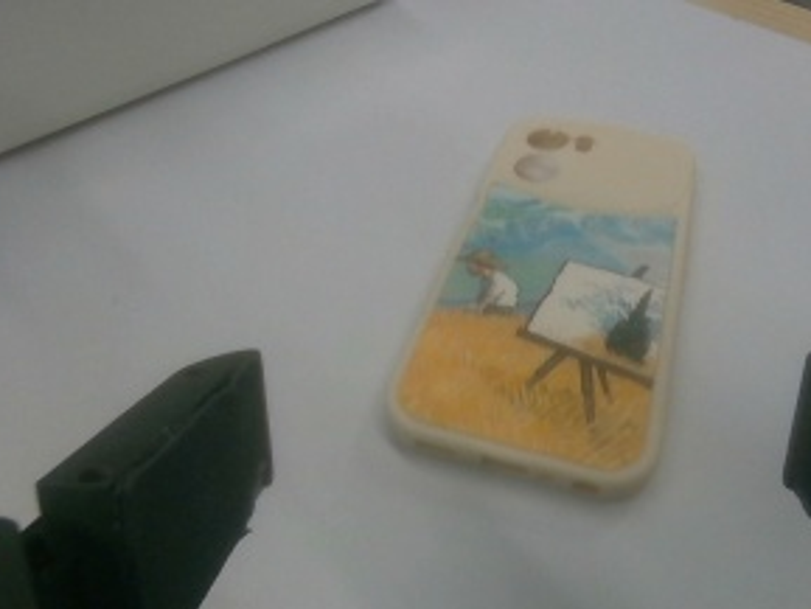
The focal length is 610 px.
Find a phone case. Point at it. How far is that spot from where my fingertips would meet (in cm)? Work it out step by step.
Where the fingertips would meet: pixel (518, 372), depth ≈ 11.2 cm
Phone case: pixel (531, 394), depth ≈ 17.6 cm
Forward = object depth - fingertip depth = 17.6 - 11.2 = 6.4 cm
Right of the fingertips ≈ 0.9 cm
Down from the fingertips ≈ 1.0 cm
Total distance = √(forward² + right² + down²) = √(6.4² + 0.9² + 1.0²) = 6.5 cm
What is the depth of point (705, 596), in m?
0.154
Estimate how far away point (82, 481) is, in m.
0.060
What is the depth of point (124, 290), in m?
0.220
